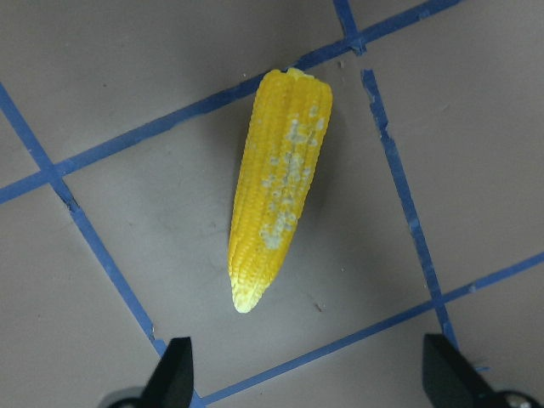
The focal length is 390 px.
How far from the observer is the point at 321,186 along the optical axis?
12.30 inches

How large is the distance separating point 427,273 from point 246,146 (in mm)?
200

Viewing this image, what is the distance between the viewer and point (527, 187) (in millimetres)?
333

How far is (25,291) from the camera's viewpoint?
0.31 meters

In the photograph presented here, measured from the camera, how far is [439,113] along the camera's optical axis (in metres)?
0.30

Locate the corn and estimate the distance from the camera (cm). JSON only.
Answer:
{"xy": [276, 195], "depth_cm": 26.1}

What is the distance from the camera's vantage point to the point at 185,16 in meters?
0.26

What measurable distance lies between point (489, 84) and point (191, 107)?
22.6 cm

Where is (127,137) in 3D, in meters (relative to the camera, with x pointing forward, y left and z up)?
(0.283, 0.106, 0.049)

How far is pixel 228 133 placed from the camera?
0.29 metres

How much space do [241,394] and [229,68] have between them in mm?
287

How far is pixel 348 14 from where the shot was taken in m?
0.28

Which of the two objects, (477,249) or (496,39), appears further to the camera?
(477,249)

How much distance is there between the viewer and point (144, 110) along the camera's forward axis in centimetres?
27.9

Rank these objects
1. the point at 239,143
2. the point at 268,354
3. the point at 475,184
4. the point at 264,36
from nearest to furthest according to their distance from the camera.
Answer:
1. the point at 264,36
2. the point at 239,143
3. the point at 475,184
4. the point at 268,354

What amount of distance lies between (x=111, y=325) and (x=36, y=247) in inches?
3.39

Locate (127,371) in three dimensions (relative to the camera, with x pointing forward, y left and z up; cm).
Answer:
(34.4, 12.8, -14.5)

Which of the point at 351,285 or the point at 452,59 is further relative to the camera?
the point at 351,285
